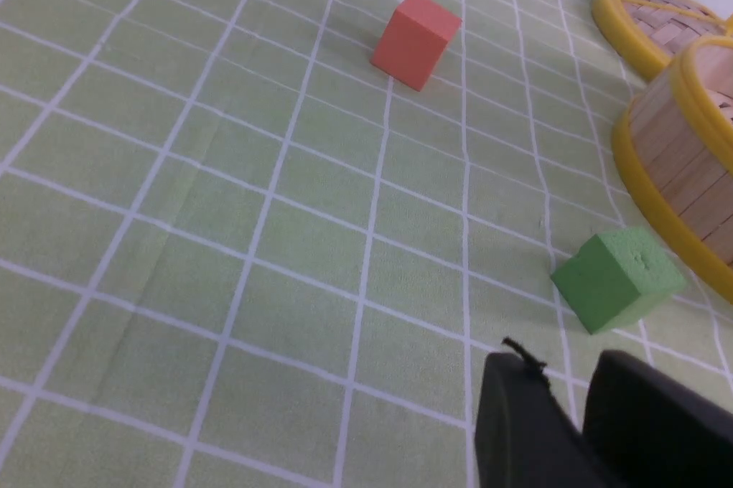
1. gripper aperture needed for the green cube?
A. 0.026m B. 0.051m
B
